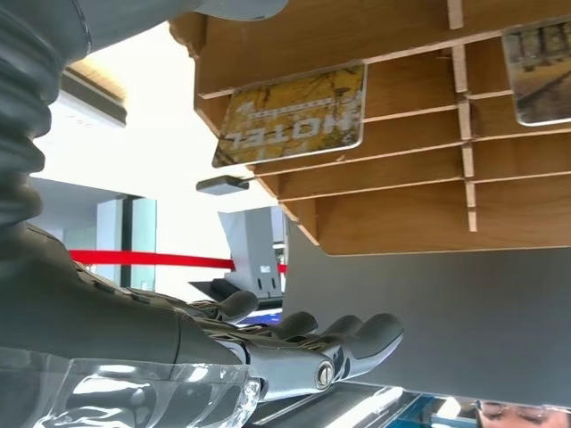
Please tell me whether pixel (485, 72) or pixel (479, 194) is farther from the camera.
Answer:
pixel (479, 194)
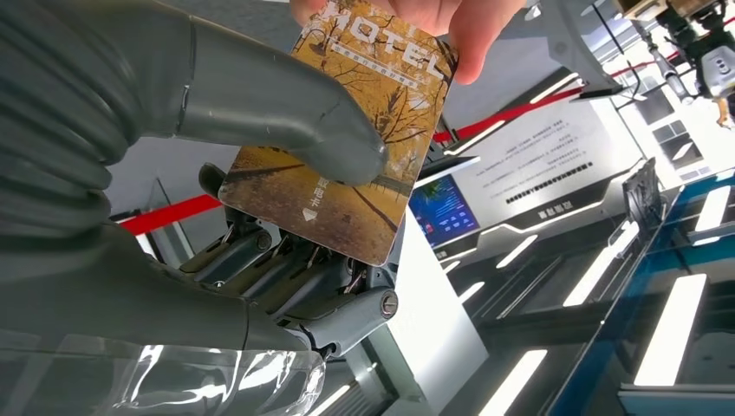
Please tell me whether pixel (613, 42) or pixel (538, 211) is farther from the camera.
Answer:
pixel (538, 211)
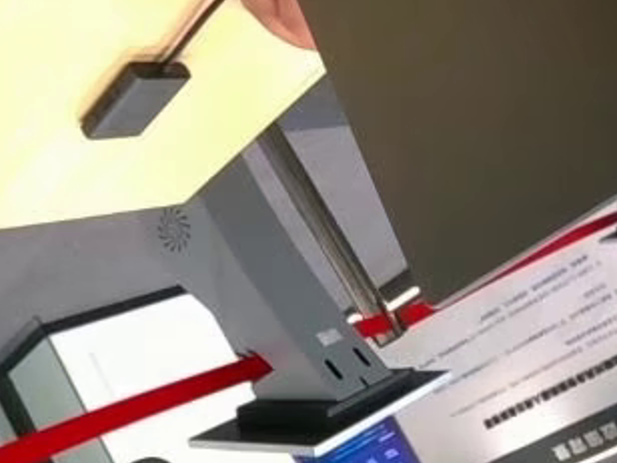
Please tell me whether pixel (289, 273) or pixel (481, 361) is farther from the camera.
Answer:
pixel (481, 361)
